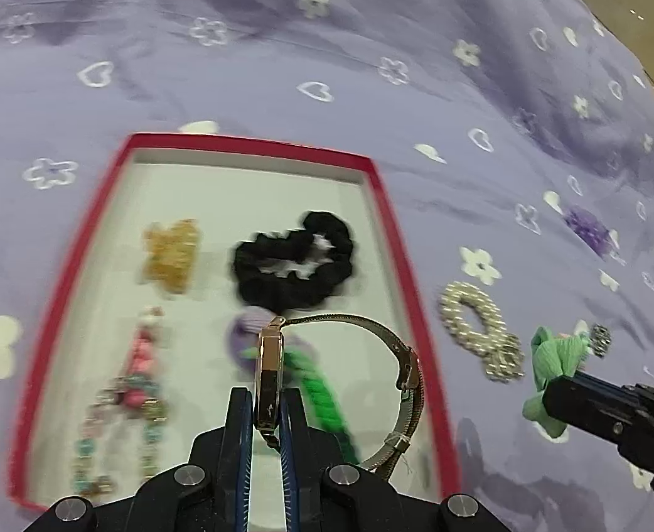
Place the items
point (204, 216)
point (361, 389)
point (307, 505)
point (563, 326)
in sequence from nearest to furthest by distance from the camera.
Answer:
point (307, 505), point (361, 389), point (204, 216), point (563, 326)

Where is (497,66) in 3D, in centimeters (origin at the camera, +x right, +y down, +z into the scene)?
(27.6, -31.1, 50.8)

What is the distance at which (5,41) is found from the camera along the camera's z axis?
11.07 inches

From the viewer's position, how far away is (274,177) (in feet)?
1.061

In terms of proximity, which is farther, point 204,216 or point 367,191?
point 367,191

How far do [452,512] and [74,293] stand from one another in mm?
217

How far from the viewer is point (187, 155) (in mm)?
304

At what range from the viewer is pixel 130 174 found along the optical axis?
279 mm

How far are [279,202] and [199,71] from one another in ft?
0.633

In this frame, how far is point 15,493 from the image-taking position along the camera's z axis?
104mm

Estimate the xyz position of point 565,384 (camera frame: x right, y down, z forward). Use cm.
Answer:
(10.7, 4.7, 14.2)

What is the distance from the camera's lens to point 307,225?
0.261 meters

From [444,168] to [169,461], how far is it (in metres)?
0.381

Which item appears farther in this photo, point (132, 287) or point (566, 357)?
point (132, 287)

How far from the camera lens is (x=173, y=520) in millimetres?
57

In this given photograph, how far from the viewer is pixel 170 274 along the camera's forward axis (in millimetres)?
221

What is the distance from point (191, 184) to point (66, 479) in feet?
0.761

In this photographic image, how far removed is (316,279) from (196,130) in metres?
0.200

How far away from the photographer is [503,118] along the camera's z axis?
0.543 metres

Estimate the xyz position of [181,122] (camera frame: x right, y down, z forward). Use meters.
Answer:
(-0.133, -0.139, 0.332)

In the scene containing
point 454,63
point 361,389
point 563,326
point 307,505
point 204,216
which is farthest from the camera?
point 454,63

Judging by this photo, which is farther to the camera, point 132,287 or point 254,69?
point 254,69

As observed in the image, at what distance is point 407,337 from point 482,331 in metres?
0.081
